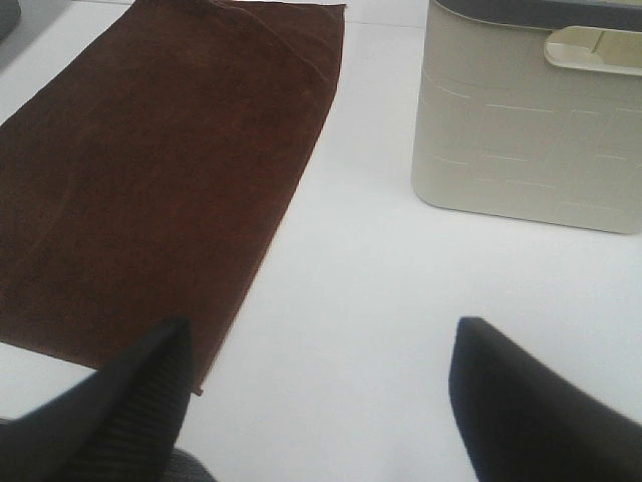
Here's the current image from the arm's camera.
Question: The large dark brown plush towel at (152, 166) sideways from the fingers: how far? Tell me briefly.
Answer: From here, 16 cm to the left.

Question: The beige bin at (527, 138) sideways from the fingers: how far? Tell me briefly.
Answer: From here, 16 cm to the right.

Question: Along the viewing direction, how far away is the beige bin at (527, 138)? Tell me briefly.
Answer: Roughly 38 cm from the viewpoint.

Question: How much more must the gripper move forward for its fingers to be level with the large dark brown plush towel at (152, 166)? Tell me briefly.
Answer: Close to 39 cm.

